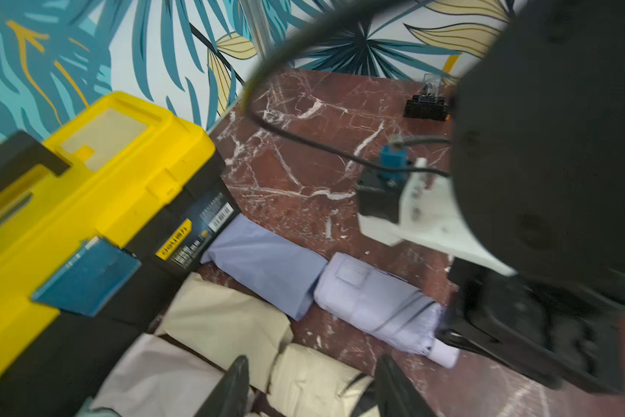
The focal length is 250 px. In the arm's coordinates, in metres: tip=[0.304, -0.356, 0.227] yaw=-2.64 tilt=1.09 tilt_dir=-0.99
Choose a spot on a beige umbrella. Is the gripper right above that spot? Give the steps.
Beige umbrella: at (315, 382)
Where the gripper would land: (340, 391)
Error right in the picture ≈ -0.024 m
Error up in the picture ≈ 0.006 m
Picture right, in the arm's axes = (cos(yaw), sin(yaw)) = (cos(-2.64), sin(-2.64)) = (-0.877, -0.481)
Picture up, in the arm's axes = (-sin(yaw), cos(yaw)) = (0.481, -0.877)
Move = error right × picture right + error up × picture up = -0.024 × (-0.877, -0.481) + 0.006 × (0.481, -0.877) = (0.024, 0.006) m
Target = tip + move = (0.304, -0.356) + (0.024, 0.006) = (0.328, -0.350) m
Distance to move = √(0.024² + 0.006²) = 0.025 m
Lined up (within 0.02 m)? 0.025 ≥ 0.02, so no
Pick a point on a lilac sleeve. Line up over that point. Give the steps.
Lilac sleeve: at (265, 263)
Where the gripper would land: (340, 391)
Error right in the picture ≈ -0.093 m
Error up in the picture ≈ 0.136 m
Picture right, in the arm's axes = (cos(yaw), sin(yaw)) = (cos(-2.64), sin(-2.64)) = (-0.877, -0.481)
Picture up, in the arm's axes = (-sin(yaw), cos(yaw)) = (0.481, -0.877)
Move = error right × picture right + error up × picture up = -0.093 × (-0.877, -0.481) + 0.136 × (0.481, -0.877) = (0.147, -0.075) m
Target = tip + move = (0.304, -0.356) + (0.147, -0.075) = (0.451, -0.431) m
Distance to move = √(0.147² + (-0.075)²) = 0.165 m
Lined up before moving (within 0.02 m)? 0.165 ≥ 0.02, so no
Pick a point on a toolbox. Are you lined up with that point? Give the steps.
Toolbox: at (71, 185)
Where the gripper would land: (340, 391)
Error right in the picture ≈ -0.242 m
Error up in the picture ≈ 0.152 m
Picture right, in the arm's axes = (cos(yaw), sin(yaw)) = (cos(-2.64), sin(-2.64)) = (-0.877, -0.481)
Picture up, in the arm's axes = (-sin(yaw), cos(yaw)) = (0.481, -0.877)
Move = error right × picture right + error up × picture up = -0.242 × (-0.877, -0.481) + 0.152 × (0.481, -0.877) = (0.285, -0.017) m
Target = tip + move = (0.304, -0.356) + (0.285, -0.017) = (0.589, -0.373) m
Distance to move = √(0.285² + (-0.017)²) = 0.286 m
Lined up (within 0.02 m)? 0.286 ≥ 0.02, so no
